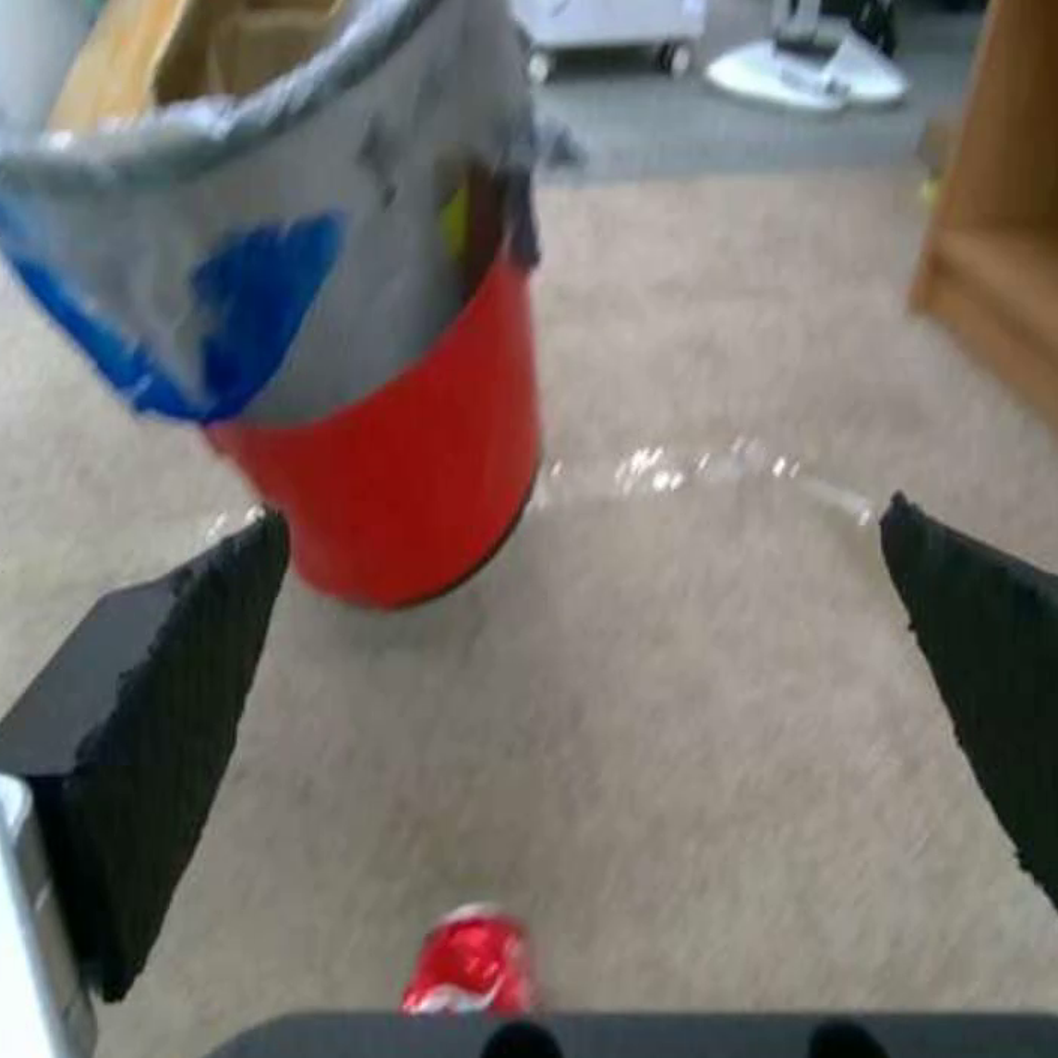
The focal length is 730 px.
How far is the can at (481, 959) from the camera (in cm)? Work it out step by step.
Physical span: about 5.1 cm
Edge pixels: (417, 958), (530, 961)
Span in pixels = sqrt((530 - 417)^2 + (961 - 958)^2) = 113 px
Depth = focal length * physical span / span in pixels = 730 * 5.1 / 113 = 32.9 cm
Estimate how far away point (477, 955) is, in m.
0.32
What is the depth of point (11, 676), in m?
0.48
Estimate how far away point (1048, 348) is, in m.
0.65
